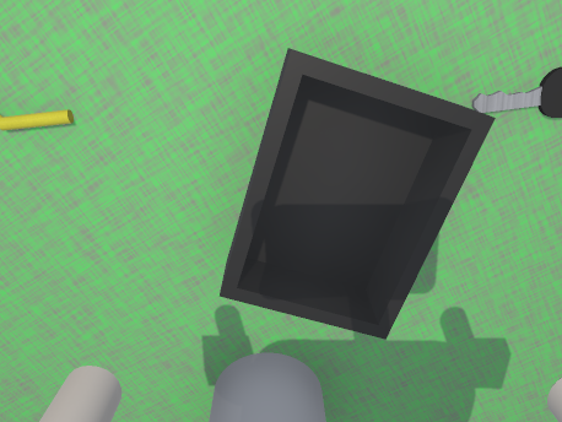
Give the distance from the end effector fingertips to the tray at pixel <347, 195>. I need it in m.
0.142 m.
Give the distance from the end effector fingertips to the key. I need it in m.
0.186 m.
Give the distance from the end effector fingertips to pixel <184, 282>. I need it in m.
0.164 m.
